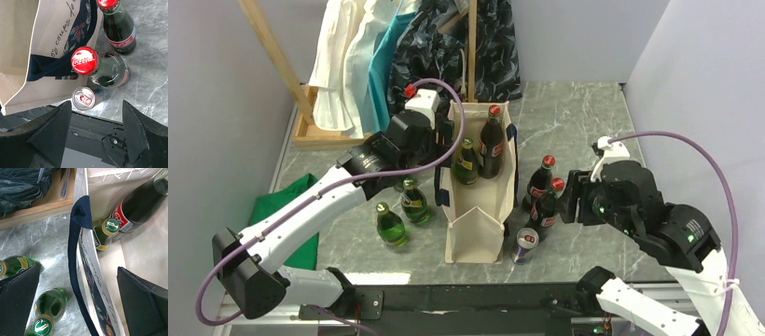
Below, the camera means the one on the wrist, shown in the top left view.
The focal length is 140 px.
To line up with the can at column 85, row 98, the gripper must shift left.
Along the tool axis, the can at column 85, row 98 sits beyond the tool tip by 9 centimetres.
